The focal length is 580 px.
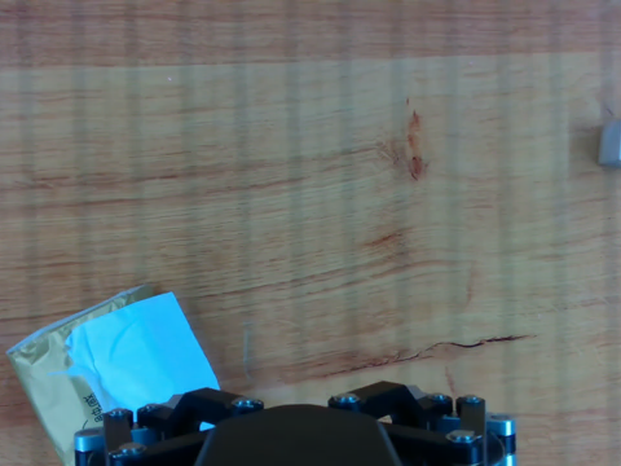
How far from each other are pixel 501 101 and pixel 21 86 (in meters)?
0.36

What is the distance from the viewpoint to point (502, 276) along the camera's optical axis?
0.45 m

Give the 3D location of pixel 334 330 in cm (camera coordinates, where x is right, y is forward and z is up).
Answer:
(1.8, 44.6, -7.5)

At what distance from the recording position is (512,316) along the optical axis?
45.1 cm

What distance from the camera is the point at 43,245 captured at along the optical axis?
438mm

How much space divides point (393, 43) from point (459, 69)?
5.4 cm

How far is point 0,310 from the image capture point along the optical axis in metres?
0.44

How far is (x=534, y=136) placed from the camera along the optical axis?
1.483 feet

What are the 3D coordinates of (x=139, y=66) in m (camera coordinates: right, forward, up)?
(-0.129, 0.441, 0.125)

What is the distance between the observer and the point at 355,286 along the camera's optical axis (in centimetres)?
44.7

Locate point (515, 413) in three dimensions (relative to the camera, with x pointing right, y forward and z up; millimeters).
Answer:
(157, 451, -138)

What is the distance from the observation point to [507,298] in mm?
451

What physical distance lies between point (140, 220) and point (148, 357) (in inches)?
4.30

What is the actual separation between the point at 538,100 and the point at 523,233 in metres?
0.10

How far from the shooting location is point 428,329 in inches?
17.68

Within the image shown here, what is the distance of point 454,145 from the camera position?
450mm

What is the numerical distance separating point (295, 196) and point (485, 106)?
160 millimetres

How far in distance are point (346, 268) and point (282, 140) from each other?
0.358 feet
